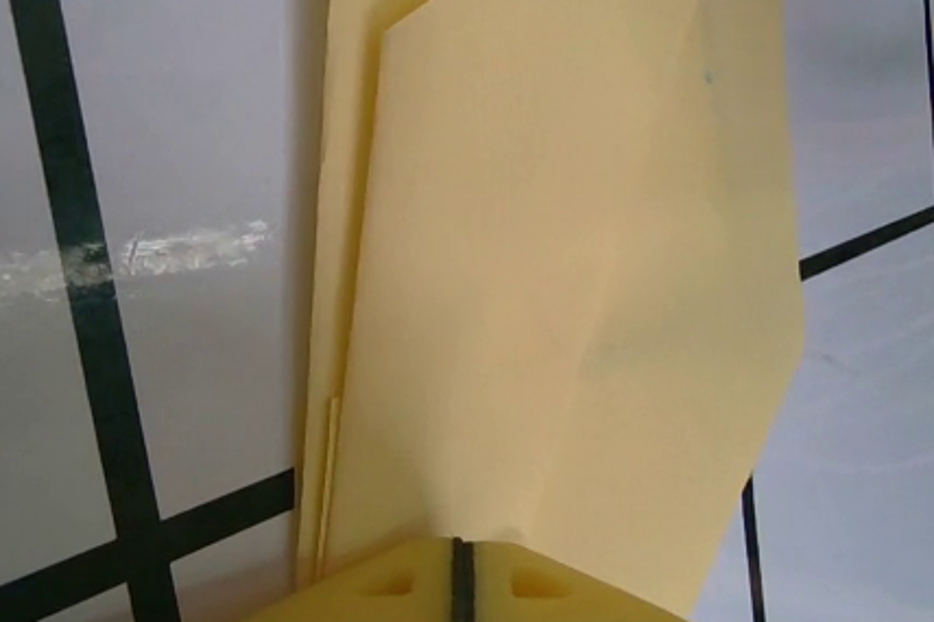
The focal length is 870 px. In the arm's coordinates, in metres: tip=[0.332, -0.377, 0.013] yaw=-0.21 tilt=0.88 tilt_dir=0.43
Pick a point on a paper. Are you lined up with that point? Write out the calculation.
Paper: pixel (557, 300)
Where the gripper would land if lowered straight down: (428, 573)
Error right in the picture ≈ 0.021 m
Error up in the picture ≈ 0.030 m
Picture right, in the arm's axes = (cos(yaw), sin(yaw)) = (cos(-0.21), sin(-0.21)) = (0.978, -0.208)
Picture up, in the arm's axes = (-sin(yaw), cos(yaw)) = (0.208, 0.978)
Move = error right * picture right + error up * picture up = 0.021 * (0.978, -0.208) + 0.030 * (0.208, 0.978) = (0.027, 0.025) m
New position = tip + move = (0.332, -0.377) + (0.027, 0.025) = (0.359, -0.352) m
Distance to move = sqrt(0.027^2 + 0.025^2) = 0.037 m
Lined up (within 0.02 m)? 0.037 >= 0.02, so no
